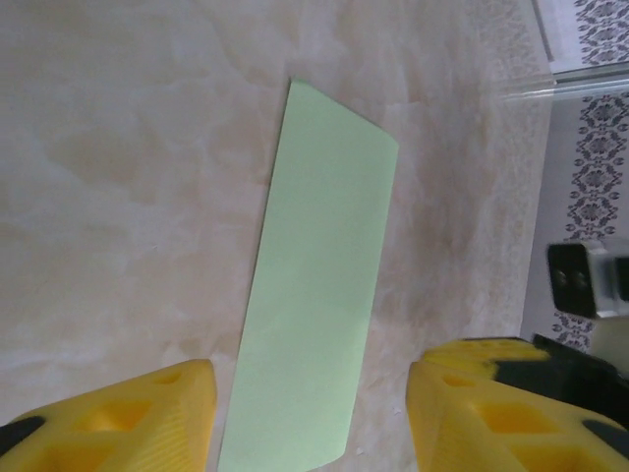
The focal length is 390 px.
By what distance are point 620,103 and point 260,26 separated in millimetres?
771

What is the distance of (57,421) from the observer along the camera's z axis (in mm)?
63

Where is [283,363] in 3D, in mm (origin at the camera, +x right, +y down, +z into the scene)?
(-12, 62, 194)

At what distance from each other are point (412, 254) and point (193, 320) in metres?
0.191

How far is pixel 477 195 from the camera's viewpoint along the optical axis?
0.399m

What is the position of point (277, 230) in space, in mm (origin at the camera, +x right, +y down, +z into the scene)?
(-14, -4, 182)

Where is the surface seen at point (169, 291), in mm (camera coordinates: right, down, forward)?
(-51, 19, 143)

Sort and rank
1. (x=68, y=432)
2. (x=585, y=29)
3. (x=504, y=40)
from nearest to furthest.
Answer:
(x=68, y=432)
(x=504, y=40)
(x=585, y=29)

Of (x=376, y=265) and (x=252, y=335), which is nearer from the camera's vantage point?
(x=252, y=335)

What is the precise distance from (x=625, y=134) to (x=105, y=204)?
0.826m

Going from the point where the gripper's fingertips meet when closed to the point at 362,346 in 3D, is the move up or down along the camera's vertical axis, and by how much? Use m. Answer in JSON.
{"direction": "down", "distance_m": 0.035}

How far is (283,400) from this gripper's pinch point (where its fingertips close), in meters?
0.114

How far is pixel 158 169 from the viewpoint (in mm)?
135

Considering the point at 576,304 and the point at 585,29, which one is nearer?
the point at 576,304

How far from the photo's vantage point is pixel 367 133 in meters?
0.232

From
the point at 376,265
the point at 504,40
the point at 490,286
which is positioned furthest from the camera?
the point at 490,286

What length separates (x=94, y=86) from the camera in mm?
117

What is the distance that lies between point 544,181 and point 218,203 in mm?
743

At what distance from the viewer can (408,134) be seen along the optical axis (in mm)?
272

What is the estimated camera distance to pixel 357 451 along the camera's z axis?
260mm

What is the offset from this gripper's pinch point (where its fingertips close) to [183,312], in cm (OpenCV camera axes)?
(-4.9, -0.6, 5.4)

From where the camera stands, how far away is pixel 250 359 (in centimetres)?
17.6

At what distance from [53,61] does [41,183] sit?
0.035m

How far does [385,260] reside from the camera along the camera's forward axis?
26.4cm

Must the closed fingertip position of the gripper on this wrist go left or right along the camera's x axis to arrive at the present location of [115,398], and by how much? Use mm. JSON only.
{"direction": "left", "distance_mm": 37}

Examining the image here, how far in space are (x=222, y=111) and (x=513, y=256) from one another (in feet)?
1.700

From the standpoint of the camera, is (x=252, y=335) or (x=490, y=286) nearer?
(x=252, y=335)
